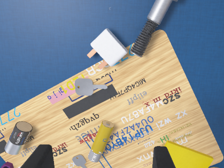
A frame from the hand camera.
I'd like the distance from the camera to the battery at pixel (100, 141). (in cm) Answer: Roughly 33 centimetres
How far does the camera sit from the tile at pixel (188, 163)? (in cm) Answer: Roughly 35 centimetres
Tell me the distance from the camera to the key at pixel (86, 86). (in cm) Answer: Roughly 33 centimetres
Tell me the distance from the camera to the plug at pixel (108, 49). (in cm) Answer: Roughly 28 centimetres
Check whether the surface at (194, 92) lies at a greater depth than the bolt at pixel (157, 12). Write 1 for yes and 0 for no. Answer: 1
